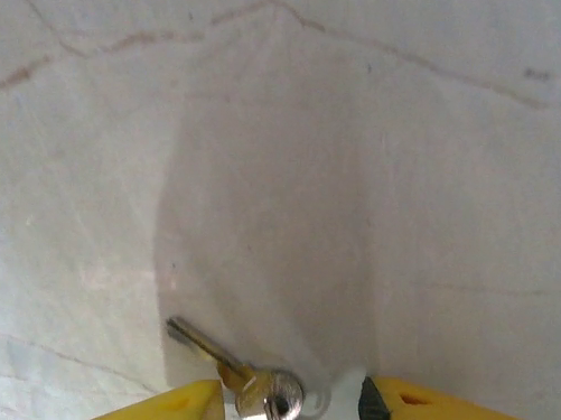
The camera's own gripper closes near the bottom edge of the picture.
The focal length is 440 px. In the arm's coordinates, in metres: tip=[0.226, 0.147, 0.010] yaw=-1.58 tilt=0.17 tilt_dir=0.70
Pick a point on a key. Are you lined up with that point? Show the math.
Key: at (248, 392)
Where the gripper would land: (294, 403)
Offset right in the picture ≈ -0.010 m
Offset up in the picture ≈ 0.003 m
Picture right, in the arm's axes = (cos(yaw), sin(yaw)) = (cos(-1.58), sin(-1.58)) = (-0.009, -1.000)
Picture up, in the arm's axes = (-sin(yaw), cos(yaw)) = (1.000, -0.009)
Move = offset right × picture right + offset up × picture up = -0.010 × (-0.009, -1.000) + 0.003 × (1.000, -0.009) = (0.003, 0.010) m
Target = tip + move = (0.226, 0.147) + (0.003, 0.010) = (0.229, 0.157) m
Distance to move = √(0.003² + 0.010²) = 0.010 m
Lined up (within 0.02 m)? 0.010 < 0.02, so yes
